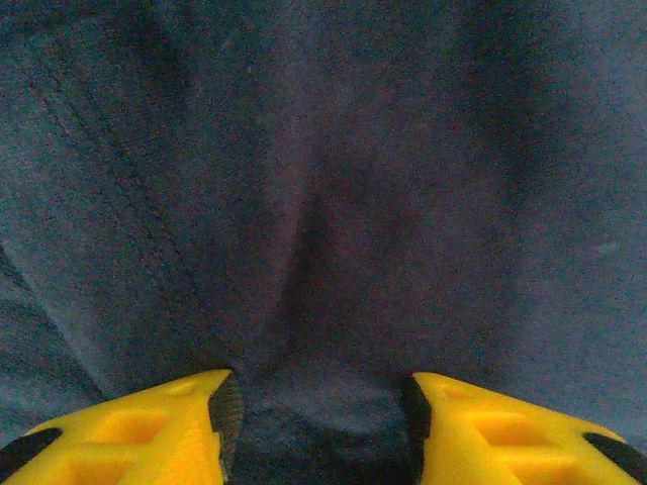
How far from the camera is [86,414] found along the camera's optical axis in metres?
0.069

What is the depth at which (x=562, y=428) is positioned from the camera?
6.5 cm

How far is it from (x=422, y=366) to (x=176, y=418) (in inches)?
2.14

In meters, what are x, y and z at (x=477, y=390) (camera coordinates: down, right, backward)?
(0.029, 0.032, -0.079)

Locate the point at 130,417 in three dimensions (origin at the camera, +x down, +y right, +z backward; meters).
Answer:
(0.031, -0.034, -0.071)

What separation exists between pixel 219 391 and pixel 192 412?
0.011 m

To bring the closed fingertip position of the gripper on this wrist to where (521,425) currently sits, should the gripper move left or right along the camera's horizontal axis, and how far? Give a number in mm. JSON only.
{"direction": "right", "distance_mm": 36}

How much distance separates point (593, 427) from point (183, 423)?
0.225 ft

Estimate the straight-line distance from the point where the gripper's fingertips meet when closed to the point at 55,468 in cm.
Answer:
5.4

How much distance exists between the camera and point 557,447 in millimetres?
60

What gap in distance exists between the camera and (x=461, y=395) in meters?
0.078

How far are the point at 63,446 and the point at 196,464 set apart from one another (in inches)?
0.83

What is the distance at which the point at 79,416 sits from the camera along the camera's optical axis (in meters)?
0.068

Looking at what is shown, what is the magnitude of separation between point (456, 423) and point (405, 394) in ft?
0.088

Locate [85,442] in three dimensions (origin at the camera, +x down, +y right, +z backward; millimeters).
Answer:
(30, -36, -61)

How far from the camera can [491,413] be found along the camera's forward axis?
2.79 inches

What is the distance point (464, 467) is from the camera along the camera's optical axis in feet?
0.197

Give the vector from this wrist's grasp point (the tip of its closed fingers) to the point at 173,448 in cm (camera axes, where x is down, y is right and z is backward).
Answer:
(-0.4, -2.3, 3.4)

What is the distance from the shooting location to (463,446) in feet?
0.201

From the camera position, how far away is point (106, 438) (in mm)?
66
